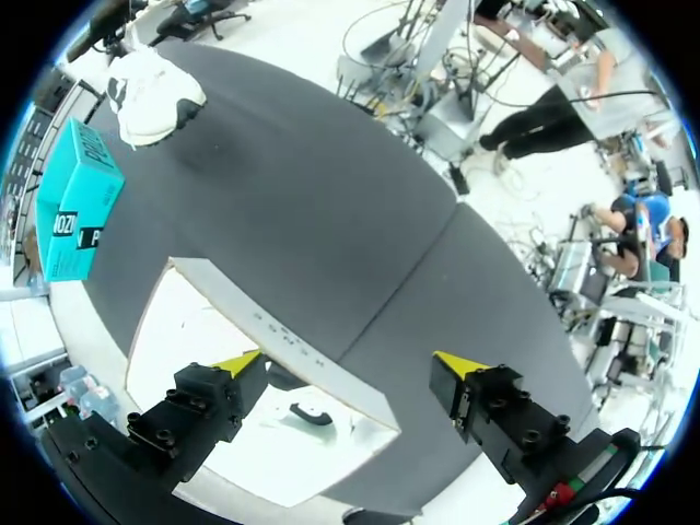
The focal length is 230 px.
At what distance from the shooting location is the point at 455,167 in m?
1.102

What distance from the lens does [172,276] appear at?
0.241m

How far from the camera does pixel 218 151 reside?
320 mm

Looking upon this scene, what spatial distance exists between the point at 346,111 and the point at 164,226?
0.388 m

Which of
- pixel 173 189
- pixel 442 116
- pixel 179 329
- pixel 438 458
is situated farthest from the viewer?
pixel 442 116

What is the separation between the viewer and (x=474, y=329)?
0.365 m

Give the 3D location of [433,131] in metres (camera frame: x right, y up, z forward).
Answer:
(0.384, 0.645, 0.897)

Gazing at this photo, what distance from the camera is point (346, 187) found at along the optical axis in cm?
34.2

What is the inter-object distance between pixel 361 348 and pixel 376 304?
74 mm

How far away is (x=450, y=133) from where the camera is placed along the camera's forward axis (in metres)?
0.839

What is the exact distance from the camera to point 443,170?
1052 millimetres

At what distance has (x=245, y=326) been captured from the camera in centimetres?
24.1

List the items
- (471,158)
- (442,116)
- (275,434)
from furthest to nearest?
(471,158) > (442,116) > (275,434)

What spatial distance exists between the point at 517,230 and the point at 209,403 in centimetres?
162.7

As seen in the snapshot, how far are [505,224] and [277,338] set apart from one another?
1.441m

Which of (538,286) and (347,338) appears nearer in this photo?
(347,338)

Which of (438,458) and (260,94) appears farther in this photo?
(438,458)

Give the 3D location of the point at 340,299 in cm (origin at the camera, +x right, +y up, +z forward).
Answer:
(-1.7, -4.5, 34.3)

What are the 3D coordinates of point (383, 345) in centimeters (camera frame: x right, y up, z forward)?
(5.0, -12.0, 35.0)

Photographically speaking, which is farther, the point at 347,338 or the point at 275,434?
the point at 347,338

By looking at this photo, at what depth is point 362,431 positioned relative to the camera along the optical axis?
0.863 ft

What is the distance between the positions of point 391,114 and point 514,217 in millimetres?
990

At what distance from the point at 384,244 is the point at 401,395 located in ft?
0.856
